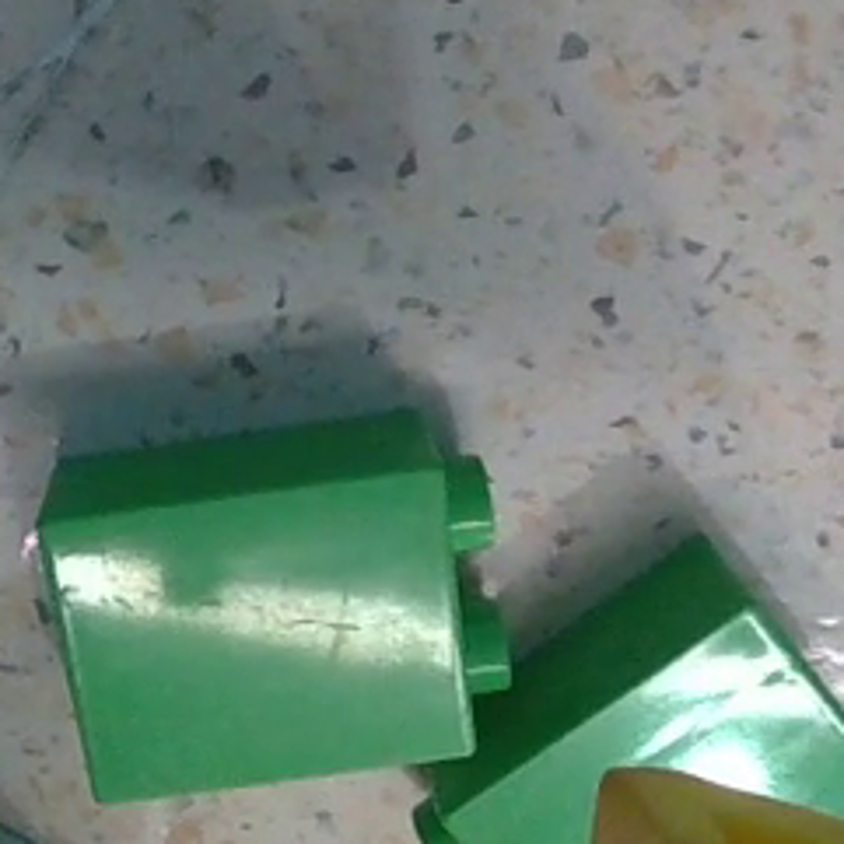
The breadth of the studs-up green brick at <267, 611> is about 0.039 m.
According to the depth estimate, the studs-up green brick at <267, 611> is 0.129 m from the camera.
